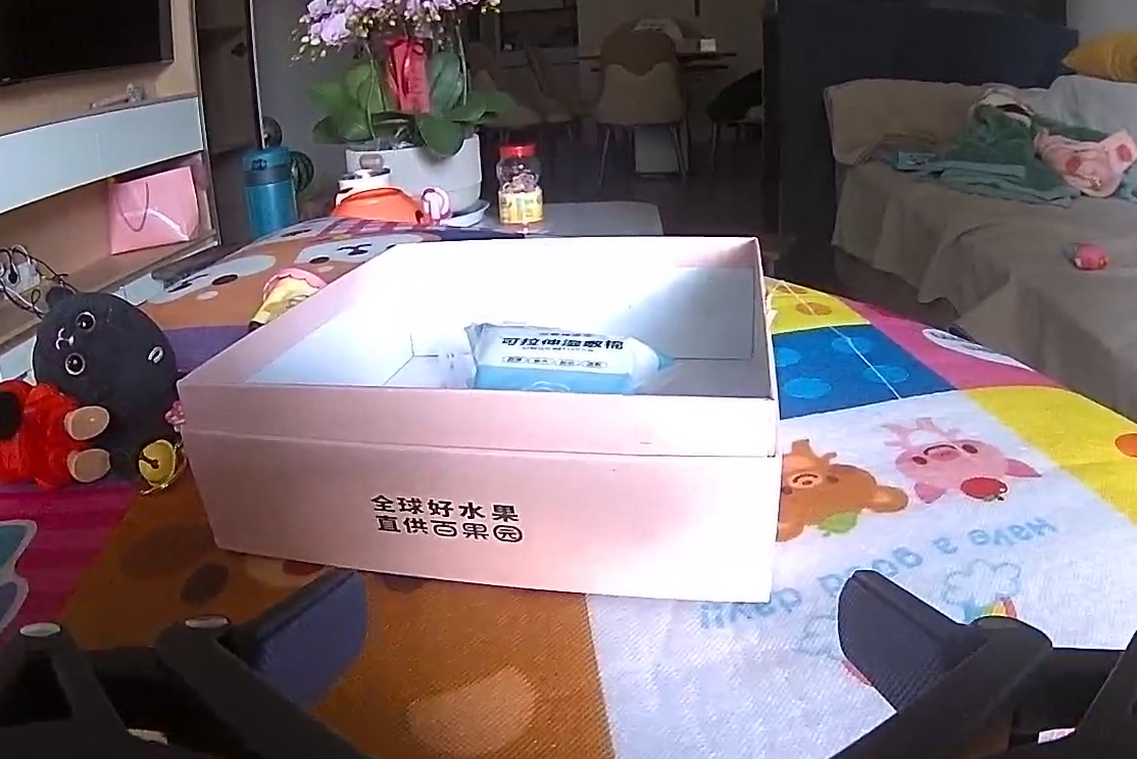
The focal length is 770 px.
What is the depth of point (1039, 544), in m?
0.221
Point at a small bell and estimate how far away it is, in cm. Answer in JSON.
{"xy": [159, 463], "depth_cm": 29.9}
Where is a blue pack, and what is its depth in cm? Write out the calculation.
Position in the image: (565, 353)
Opposite edges: (472, 355), (660, 363)
Size in the image = √((660 - 472)² + (363 - 355)²) = 188 px
Real size ≈ 7.1 cm
Distance = focal length × real size / size in the image = 770 × 7.1 / 188 = 29.1 cm
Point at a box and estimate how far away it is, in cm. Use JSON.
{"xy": [489, 493], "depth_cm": 22.2}
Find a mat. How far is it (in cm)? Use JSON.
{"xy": [778, 685], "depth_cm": 19.1}
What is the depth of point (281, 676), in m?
0.095
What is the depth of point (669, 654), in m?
0.207
